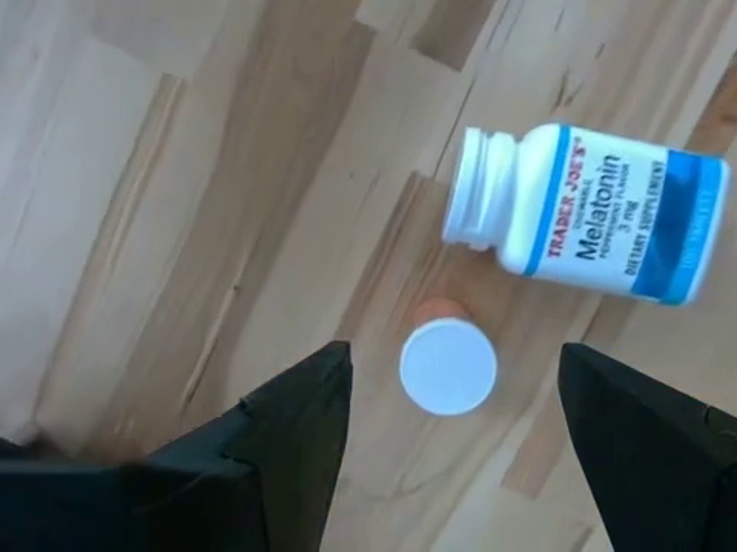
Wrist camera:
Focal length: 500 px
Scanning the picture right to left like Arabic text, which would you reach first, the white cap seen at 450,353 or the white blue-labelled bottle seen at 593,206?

the white blue-labelled bottle

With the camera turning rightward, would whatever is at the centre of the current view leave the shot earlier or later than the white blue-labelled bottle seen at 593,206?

earlier

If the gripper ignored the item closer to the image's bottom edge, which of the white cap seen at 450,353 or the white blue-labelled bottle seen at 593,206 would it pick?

the white blue-labelled bottle

